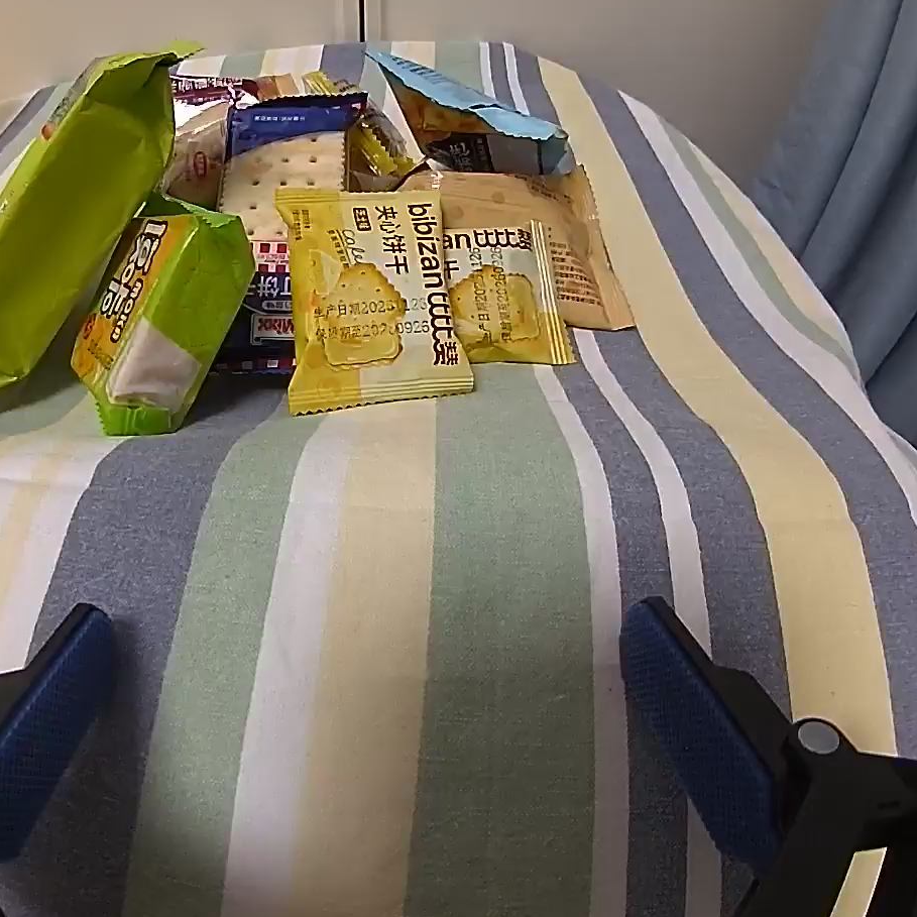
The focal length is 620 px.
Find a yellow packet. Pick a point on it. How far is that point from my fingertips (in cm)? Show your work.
Where the fingertips would meet: pixel (372, 599), depth ≈ 12.9 cm
Yellow packet: pixel (371, 314), depth ≈ 19.2 cm
Ahead = object depth - fingertip depth = 19.2 - 12.9 = 6.3 cm
Right of the fingertips ≈ 0.0 cm
Down from the fingertips ≈ -7.2 cm
Distance = √(ahead² + right² + down²) = √(6.3² + 0.0² + (-7.2)²) = 9.6 cm
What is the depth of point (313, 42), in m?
0.407
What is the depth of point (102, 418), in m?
0.172
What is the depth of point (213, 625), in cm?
11.7
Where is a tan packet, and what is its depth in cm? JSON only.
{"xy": [483, 201], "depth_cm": 21.7}
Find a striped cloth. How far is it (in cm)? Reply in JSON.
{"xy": [366, 819], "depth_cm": 9.5}
